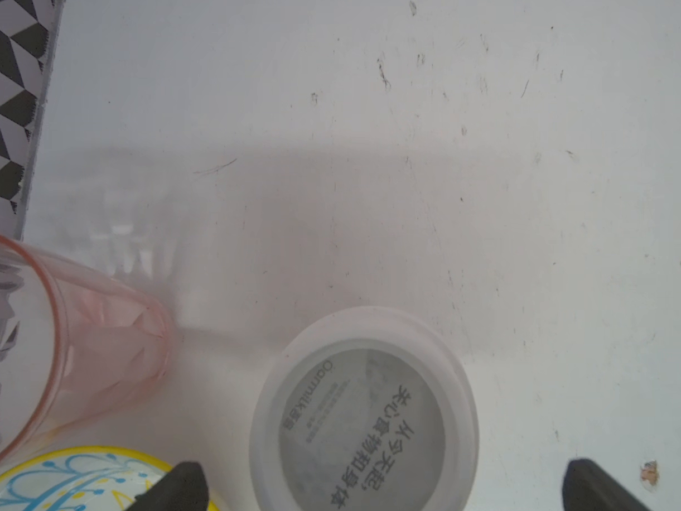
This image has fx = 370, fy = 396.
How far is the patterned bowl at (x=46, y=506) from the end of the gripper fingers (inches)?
5.7 in
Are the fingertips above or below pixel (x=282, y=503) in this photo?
above
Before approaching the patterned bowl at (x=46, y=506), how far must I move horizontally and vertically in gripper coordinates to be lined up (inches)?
left 5.0 in, then down 2.5 in
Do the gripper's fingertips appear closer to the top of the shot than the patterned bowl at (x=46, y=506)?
yes
